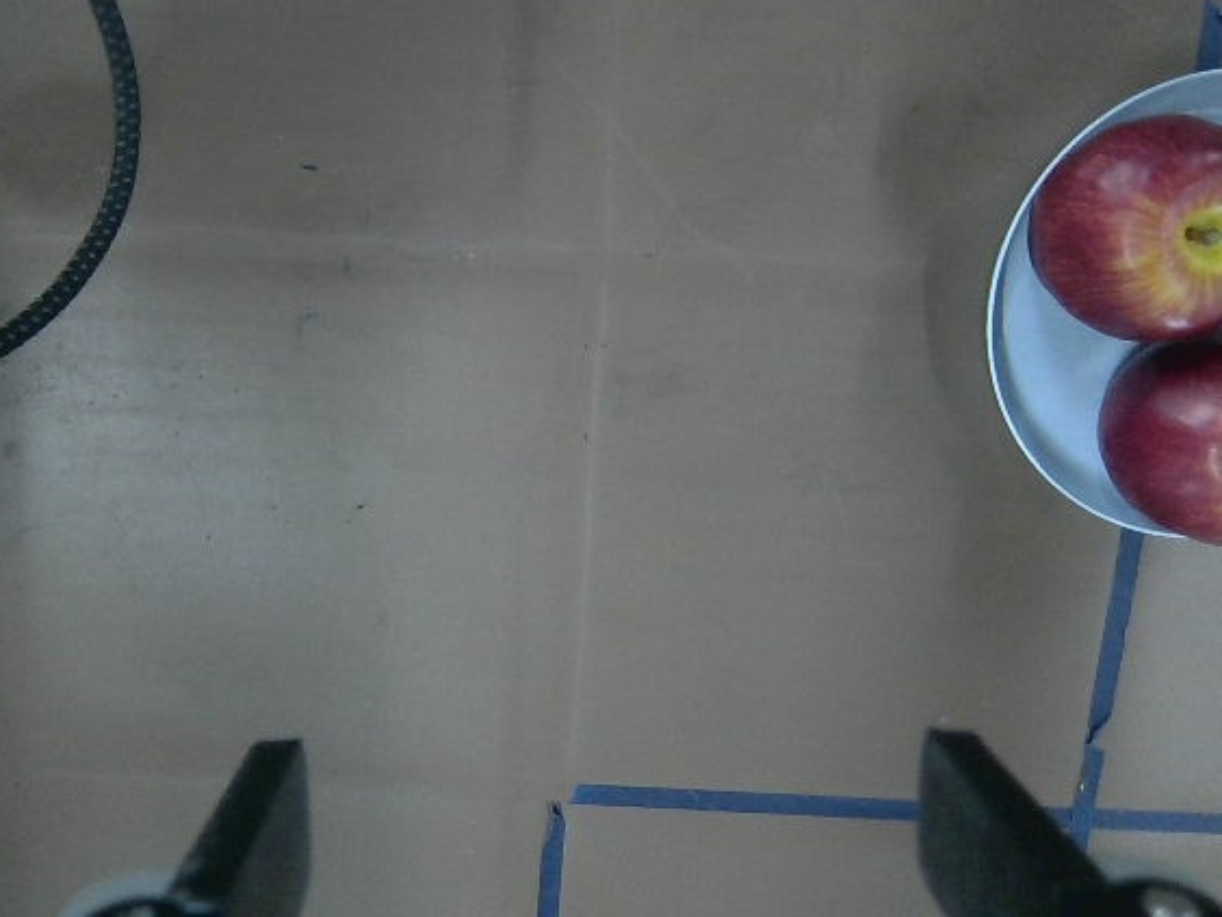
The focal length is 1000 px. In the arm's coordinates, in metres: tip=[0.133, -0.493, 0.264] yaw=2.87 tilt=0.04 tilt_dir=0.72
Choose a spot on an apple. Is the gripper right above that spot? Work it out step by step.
Apple: at (1127, 211)
Going straight down, the gripper lands at: (577, 457)
Error right in the image: about 0.184 m
Error up in the image: about 0.096 m
Image right, in the arm's axes = (cos(yaw), sin(yaw)) = (cos(2.87), sin(2.87)) = (-0.963, 0.268)
Image up, in the arm's axes = (-sin(yaw), cos(yaw)) = (-0.268, -0.963)
Move = error right * image right + error up * image up = 0.184 * (-0.963, 0.268) + 0.096 * (-0.268, -0.963) = (-0.203, -0.043) m
Target = tip + move = (0.133, -0.493) + (-0.203, -0.043) = (-0.070, -0.536) m
Length of the move = sqrt((-0.203)^2 + (-0.043)^2) = 0.208 m
Lined up (within 0.02 m)? 0.208 >= 0.02, so no
